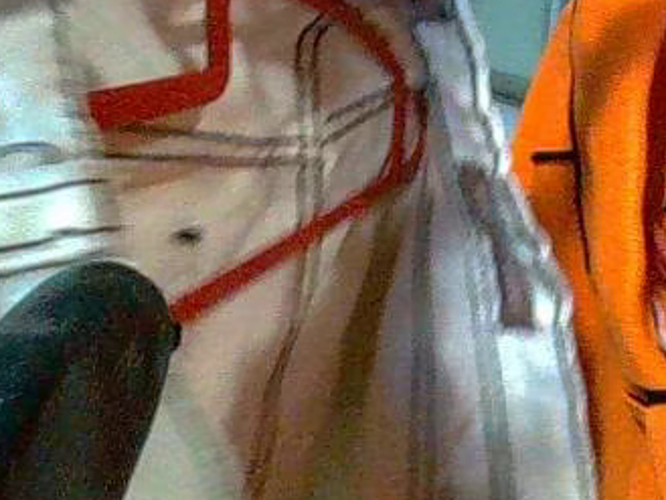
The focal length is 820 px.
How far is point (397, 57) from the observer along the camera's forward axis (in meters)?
0.239

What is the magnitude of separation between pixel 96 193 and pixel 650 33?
0.481 feet

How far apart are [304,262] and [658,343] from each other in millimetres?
93

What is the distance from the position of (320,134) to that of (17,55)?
104mm

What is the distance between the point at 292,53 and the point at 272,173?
0.105 ft

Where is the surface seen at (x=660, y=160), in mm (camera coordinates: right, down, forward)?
(85, -23, 208)

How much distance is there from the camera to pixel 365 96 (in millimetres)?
235

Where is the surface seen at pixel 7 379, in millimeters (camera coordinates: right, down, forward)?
(-28, 11, 72)

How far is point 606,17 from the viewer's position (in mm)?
214

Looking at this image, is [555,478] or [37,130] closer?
[37,130]

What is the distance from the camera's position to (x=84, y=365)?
0.080m

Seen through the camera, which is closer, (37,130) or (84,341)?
(84,341)

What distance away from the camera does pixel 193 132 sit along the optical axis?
0.604ft

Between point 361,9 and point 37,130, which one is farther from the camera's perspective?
point 361,9

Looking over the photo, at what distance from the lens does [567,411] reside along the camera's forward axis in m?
0.208

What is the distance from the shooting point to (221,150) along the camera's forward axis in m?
0.194

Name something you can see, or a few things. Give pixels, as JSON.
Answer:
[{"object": "shirt", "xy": [260, 280]}]

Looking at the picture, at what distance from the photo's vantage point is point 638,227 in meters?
0.204
